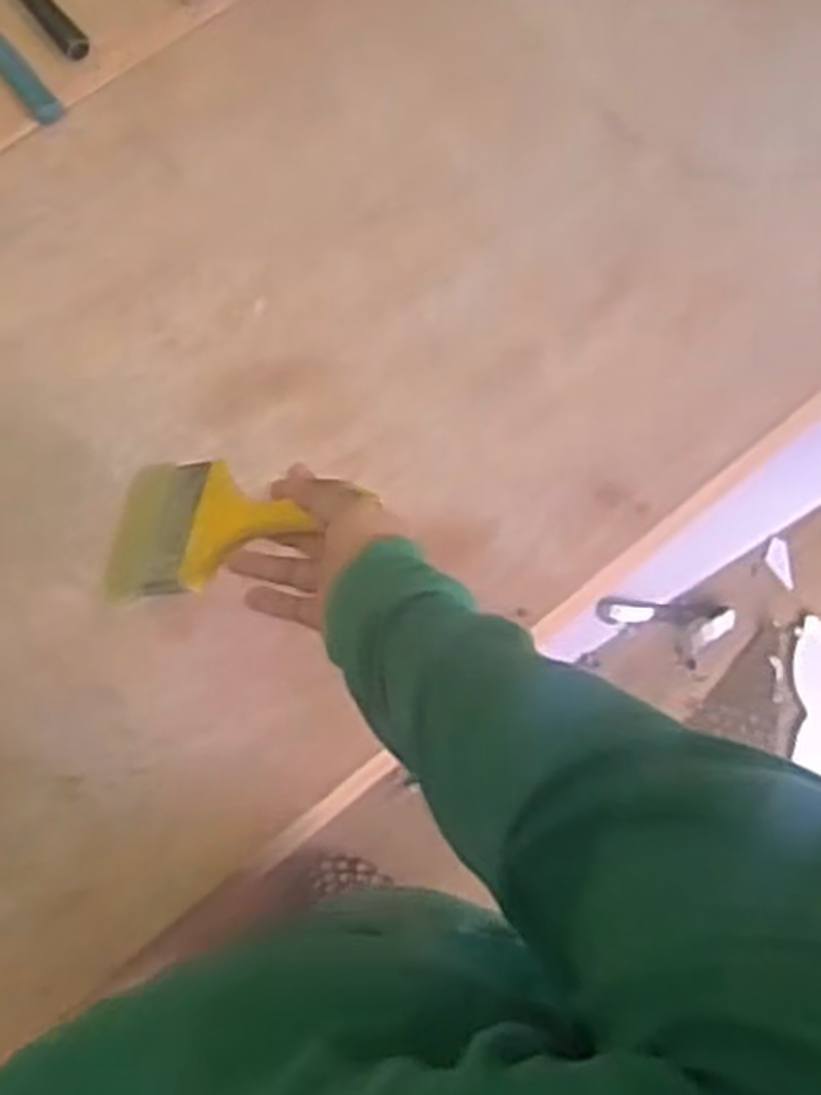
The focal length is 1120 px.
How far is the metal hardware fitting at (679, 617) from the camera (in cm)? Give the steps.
Edge pixels: (605, 598), (708, 650)
True span ≈ 13.8 cm
Apparent span = √((708 - 605)² + (650 - 598)²) = 115 px
Distance from the camera = focal length · true span / apparent span = 1120 · 13.8 / 115 = 134.4 cm
